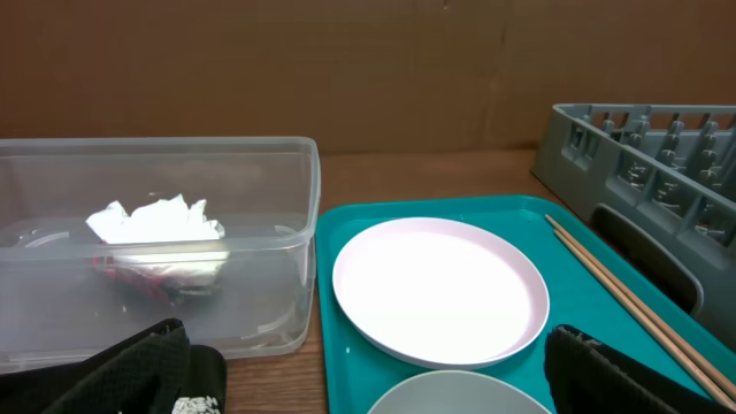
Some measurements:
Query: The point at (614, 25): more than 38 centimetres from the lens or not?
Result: yes
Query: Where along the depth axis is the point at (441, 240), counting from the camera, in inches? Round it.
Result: Its depth is about 16 inches.
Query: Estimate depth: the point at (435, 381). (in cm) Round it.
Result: That's 22 centimetres.
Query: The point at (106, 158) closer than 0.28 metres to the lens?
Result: no
